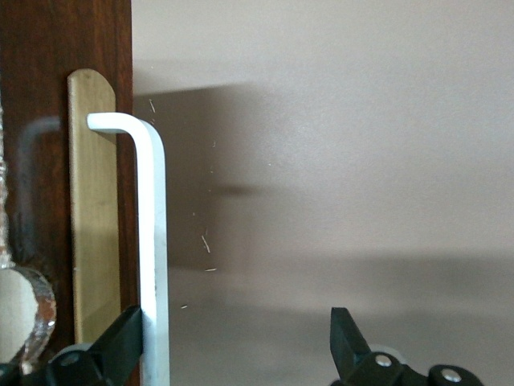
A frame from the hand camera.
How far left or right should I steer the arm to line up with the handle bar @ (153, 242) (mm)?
Left 34 millimetres.
